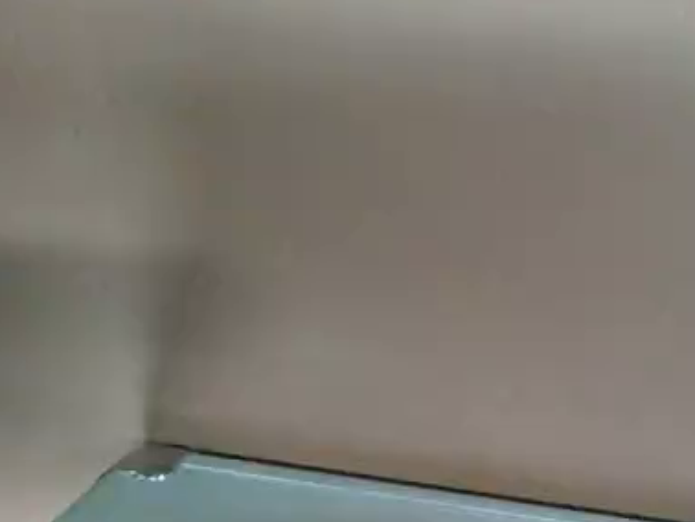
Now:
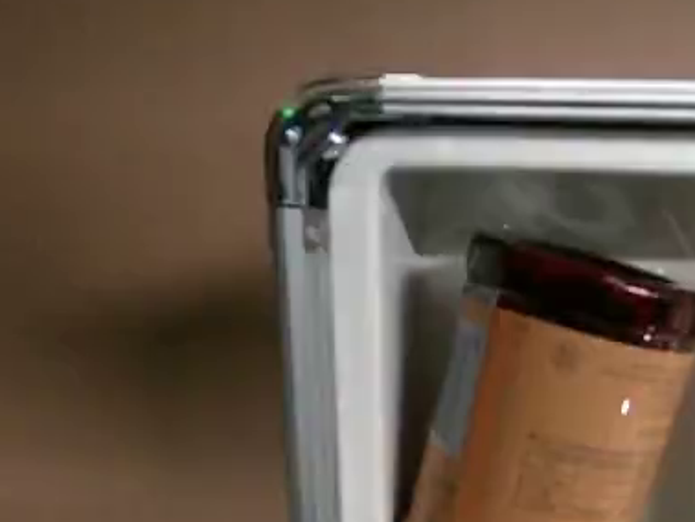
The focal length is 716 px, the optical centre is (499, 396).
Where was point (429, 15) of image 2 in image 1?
[140, 320]
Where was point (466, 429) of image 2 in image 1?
out of view
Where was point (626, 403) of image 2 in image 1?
out of view
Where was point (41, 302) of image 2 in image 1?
out of view
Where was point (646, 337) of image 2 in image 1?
out of view
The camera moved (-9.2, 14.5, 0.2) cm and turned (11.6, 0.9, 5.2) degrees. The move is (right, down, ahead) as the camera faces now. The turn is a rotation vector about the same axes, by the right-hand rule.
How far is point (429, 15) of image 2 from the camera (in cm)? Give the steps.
Same point in image 1: (140, 320)
Lens distortion: small
Without the rotation = (140, 320) rotated by (-11.6, -0.9, -5.2) degrees = (126, 499)
Parallax in y = 499 - 15 = 484 px
Pixels from centre = 499 - 396 = 103 px
Depth = (focal length · move down - pixels from centre · move ahead) / parallax = (716 · 14.5 - 103 · 0.2) / 484 = (10382 - 20.6) / 484 = 10361.4 / 484 = 21.4 cm
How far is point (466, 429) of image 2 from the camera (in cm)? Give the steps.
Same point in image 1: out of view, so can't triangulate
Estimated depth ≈ 12.1 cm
